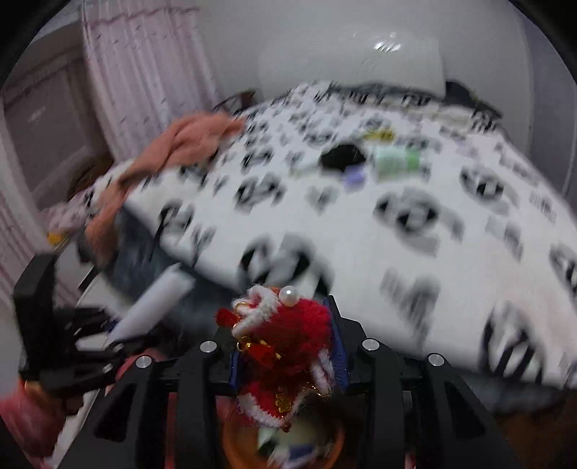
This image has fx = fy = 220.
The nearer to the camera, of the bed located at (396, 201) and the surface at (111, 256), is the bed located at (396, 201).
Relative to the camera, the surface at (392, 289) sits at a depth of 188 mm.
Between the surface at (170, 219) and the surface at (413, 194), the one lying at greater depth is the surface at (170, 219).
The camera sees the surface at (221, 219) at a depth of 346 mm.
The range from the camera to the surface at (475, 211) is 222 mm.
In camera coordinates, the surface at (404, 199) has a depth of 276 mm.
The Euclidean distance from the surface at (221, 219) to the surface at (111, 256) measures 360 mm.
